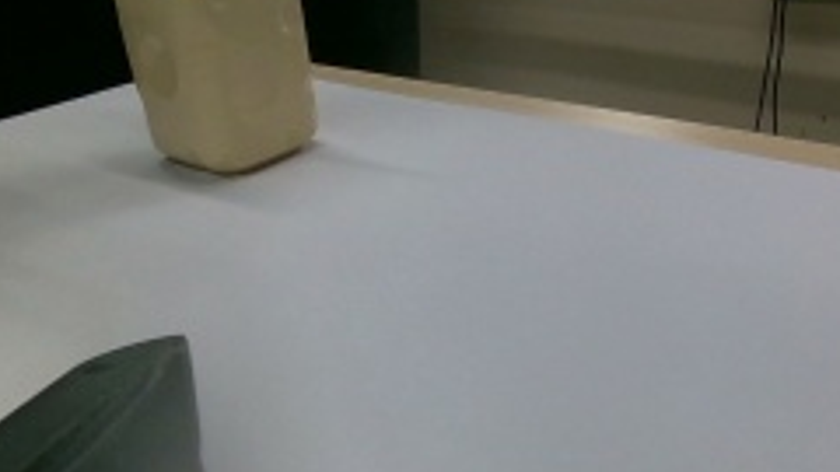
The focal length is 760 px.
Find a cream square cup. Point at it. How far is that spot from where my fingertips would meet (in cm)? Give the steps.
Where the fingertips would meet: at (559, 354), depth: about 11.2 cm
Cream square cup: at (208, 26), depth: about 39.5 cm
Forward = object depth - fingertip depth = 39.5 - 11.2 = 28.3 cm
Right of the fingertips: about -16.0 cm
Down from the fingertips: about -15.5 cm
Total distance = sqrt(forward^2 + right^2 + down^2) = sqrt(28.3^2 + (-16.0)^2 + (-15.5)^2) = 36.0 cm
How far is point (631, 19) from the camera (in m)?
1.516
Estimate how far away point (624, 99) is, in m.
1.603
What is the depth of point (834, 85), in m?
1.388
